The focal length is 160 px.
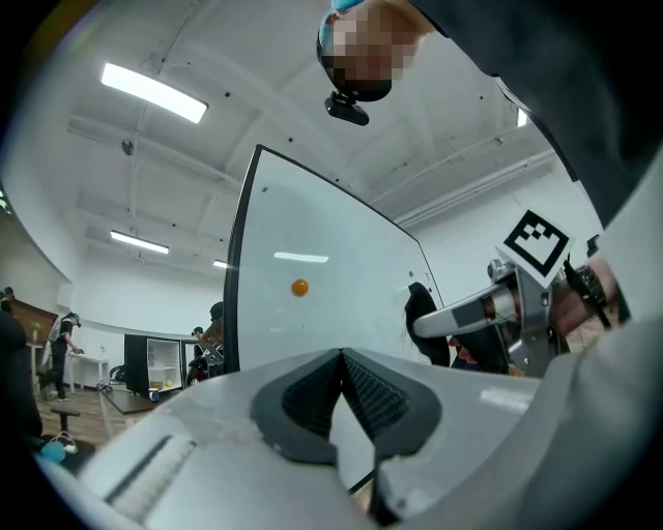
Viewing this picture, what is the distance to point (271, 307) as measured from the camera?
0.237 m

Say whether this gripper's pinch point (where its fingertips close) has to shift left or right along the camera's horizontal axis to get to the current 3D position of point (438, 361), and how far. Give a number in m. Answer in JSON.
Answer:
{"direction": "right", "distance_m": 0.118}

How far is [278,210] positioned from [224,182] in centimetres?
265.4

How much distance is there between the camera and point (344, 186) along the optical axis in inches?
107.12

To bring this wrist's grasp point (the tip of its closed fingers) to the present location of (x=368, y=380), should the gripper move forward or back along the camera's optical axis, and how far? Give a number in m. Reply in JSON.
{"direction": "back", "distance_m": 0.038}

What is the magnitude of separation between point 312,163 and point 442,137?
91.79 inches

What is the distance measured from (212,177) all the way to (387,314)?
9.641 feet

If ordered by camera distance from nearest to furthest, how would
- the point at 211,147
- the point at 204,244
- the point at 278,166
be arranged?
the point at 278,166 → the point at 211,147 → the point at 204,244

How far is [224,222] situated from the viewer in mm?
2737

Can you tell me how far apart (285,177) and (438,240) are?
2810 millimetres

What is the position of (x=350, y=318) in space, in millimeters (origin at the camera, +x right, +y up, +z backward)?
(39, -116, -338)

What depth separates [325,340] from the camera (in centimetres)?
27.4

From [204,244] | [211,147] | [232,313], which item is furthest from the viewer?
[204,244]

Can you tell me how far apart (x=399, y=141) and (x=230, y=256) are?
297.5 centimetres

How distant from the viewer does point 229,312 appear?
0.190 m

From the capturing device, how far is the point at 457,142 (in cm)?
195.2

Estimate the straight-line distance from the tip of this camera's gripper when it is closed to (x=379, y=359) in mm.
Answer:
32

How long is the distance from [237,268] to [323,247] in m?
0.208

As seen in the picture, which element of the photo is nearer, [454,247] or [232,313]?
[232,313]

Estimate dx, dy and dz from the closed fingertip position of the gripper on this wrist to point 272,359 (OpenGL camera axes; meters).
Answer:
(-0.096, -0.083, -0.091)

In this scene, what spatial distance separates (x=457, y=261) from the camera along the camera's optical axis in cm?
217.4

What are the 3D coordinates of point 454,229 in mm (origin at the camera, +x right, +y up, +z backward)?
(2088, 650, -2267)

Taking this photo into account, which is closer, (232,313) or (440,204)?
(232,313)

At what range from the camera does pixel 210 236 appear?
2.939m

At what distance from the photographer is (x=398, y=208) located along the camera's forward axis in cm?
289.2

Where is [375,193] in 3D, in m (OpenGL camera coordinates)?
(0.860, 1.505, -2.949)

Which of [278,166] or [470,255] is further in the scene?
[470,255]
